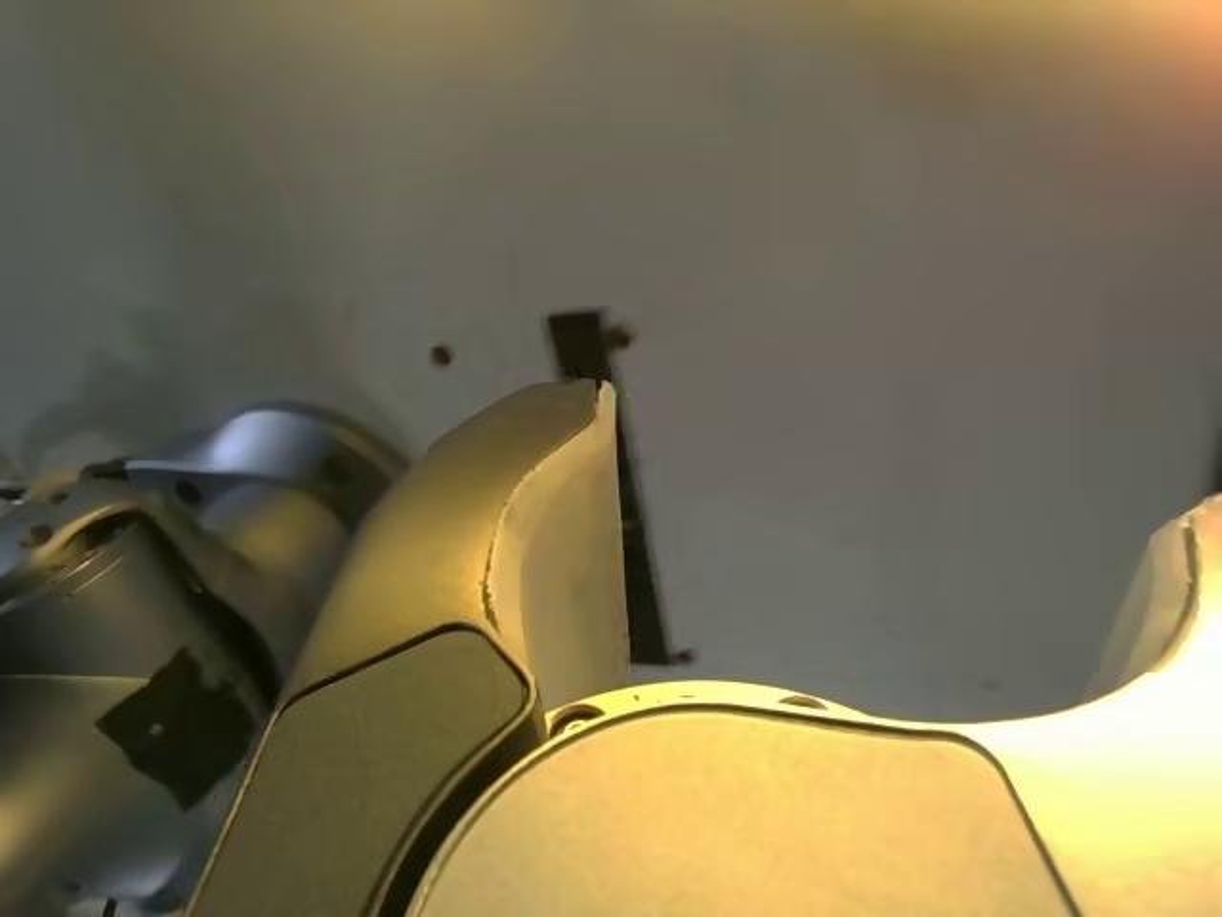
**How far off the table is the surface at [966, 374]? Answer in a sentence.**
Its height is 0.000 metres.

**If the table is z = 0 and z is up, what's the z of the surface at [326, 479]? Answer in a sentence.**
It's 0.017 metres up.

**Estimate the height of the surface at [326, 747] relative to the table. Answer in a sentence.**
Its height is 0.184 metres.

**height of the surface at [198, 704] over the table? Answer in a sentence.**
It's 0.102 metres up.

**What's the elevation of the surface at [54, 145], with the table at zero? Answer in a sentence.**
Its height is 0.000 metres.

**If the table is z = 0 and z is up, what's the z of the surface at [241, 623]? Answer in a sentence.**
Its height is 0.079 metres.

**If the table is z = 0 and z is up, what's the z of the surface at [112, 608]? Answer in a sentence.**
Its height is 0.105 metres.

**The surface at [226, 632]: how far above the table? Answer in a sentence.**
It's 0.084 metres up.

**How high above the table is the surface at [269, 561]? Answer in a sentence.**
Its height is 0.054 metres.

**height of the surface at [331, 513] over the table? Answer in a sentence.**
It's 0.024 metres up.

